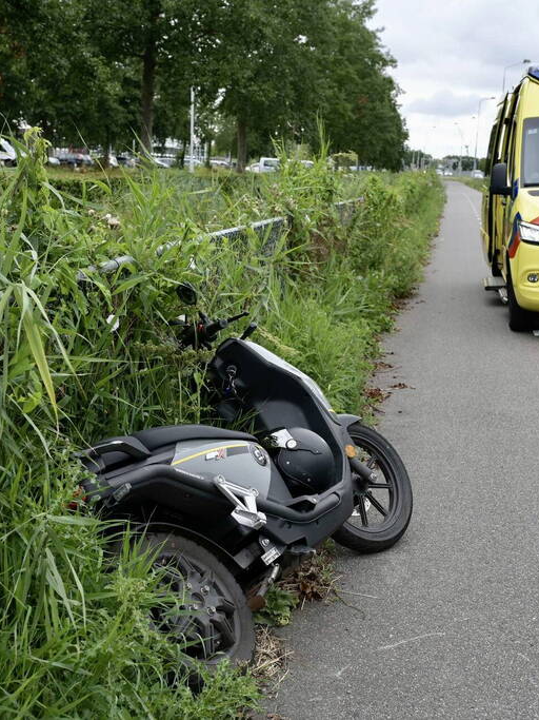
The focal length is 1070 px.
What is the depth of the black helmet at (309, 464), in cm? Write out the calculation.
Opposite edges: (308, 429), (308, 491)
Actual size ~ 25.4 cm
Size in pixels = 491 - 429 = 62 px
Depth = focal length * actual size / size in pixels = 1070 * 25.4 / 62 = 438.4 cm
